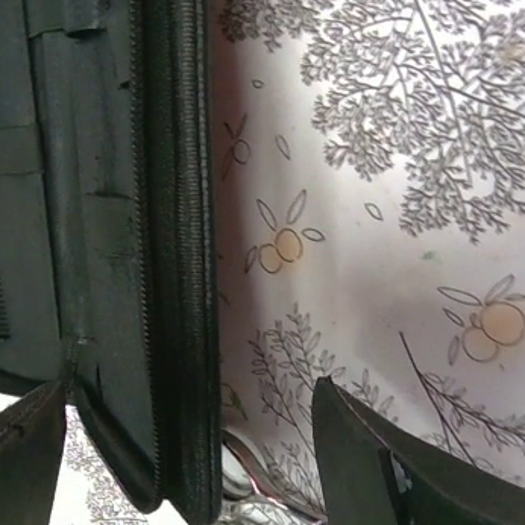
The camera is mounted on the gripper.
Check the distance from my fingertips to the scissors.
=> 7.7 centimeters
Is the black case at [58, 67] on the left or right of the gripper as seen in the photo?
=> left
Estimate how much forward motion is left before the fingertips draw even with the black case at [58, 67].
=> 12.2 centimeters
